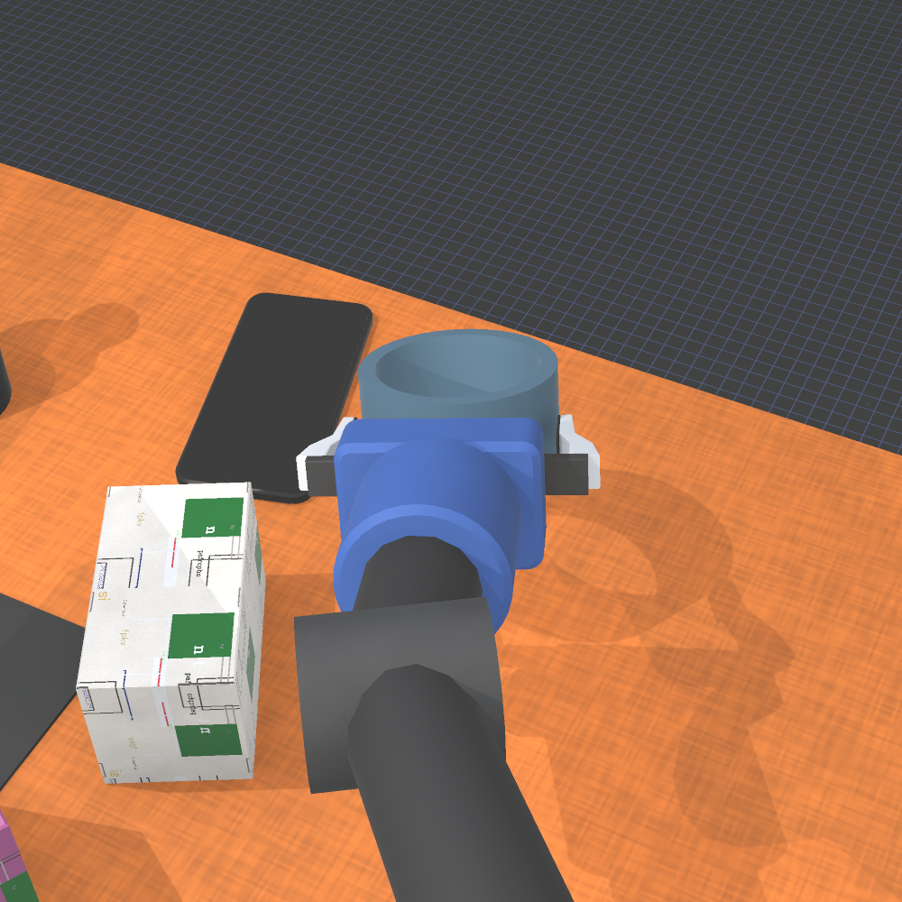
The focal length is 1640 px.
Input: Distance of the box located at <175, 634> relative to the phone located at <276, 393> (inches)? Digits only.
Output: 9.1
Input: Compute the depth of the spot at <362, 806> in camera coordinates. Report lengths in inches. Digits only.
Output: 29.2
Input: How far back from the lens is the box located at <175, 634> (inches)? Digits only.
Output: 28.3
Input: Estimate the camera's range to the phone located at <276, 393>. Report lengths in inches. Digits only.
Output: 36.2
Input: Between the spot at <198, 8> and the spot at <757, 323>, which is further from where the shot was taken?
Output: spot at <198, 8>
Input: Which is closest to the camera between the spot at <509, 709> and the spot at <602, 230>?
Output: spot at <509, 709>
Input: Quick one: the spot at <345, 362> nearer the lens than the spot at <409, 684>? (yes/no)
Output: No
